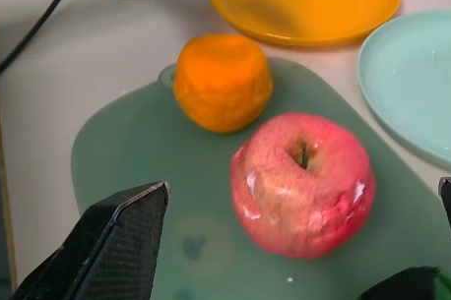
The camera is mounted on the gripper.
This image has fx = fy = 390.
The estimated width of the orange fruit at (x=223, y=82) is 7 centimeters.
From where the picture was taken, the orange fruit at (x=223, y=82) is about 26 centimeters away.
